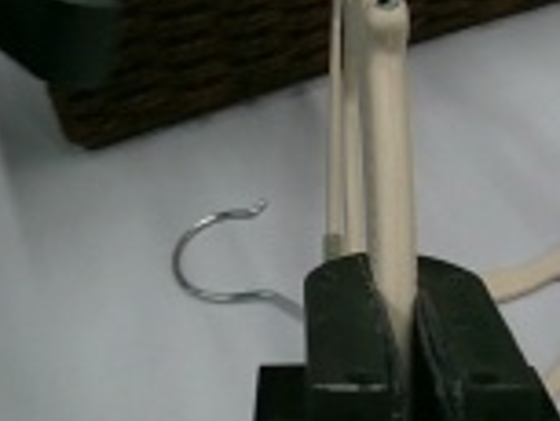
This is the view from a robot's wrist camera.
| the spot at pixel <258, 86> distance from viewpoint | 373 mm |
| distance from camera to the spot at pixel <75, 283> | 311 mm |
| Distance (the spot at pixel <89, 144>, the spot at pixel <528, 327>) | 209 mm |
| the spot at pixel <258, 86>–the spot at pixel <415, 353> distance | 293 mm |
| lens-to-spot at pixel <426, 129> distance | 352 mm |
